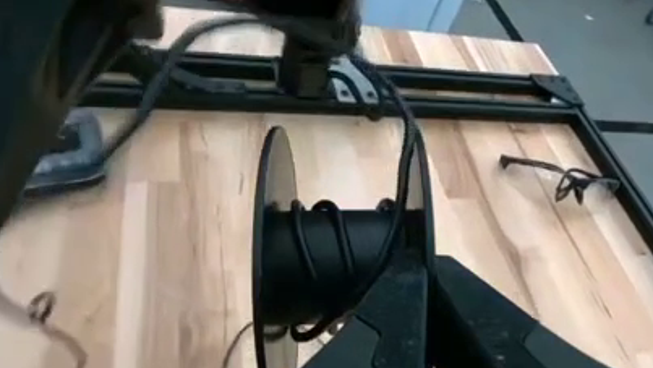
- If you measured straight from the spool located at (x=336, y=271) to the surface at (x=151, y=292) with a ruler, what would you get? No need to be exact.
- 335 millimetres.
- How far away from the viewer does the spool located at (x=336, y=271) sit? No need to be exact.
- 119 millimetres.
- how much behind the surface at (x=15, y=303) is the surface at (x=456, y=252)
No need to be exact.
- 103 millimetres.
